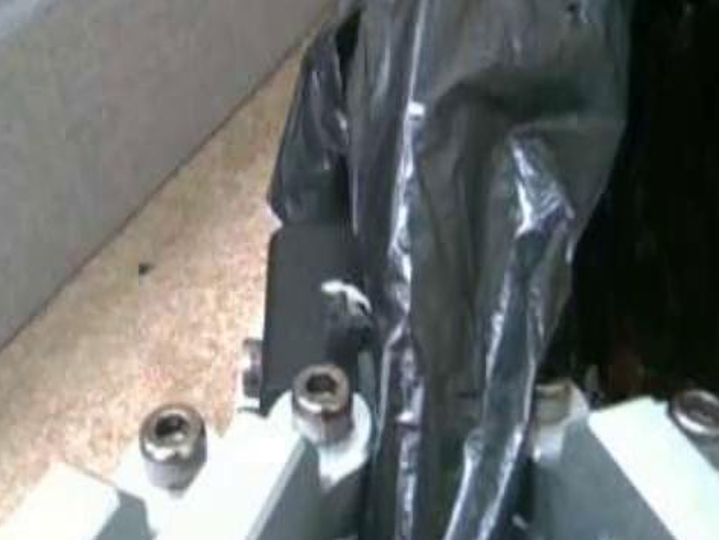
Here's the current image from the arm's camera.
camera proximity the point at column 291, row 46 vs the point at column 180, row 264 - the point at column 180, row 264
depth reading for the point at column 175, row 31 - 18.3in
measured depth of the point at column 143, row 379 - 18.1in
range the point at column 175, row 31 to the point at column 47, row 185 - 4.3in
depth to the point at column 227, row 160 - 21.3in
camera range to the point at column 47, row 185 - 17.1in
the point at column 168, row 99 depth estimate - 19.2in
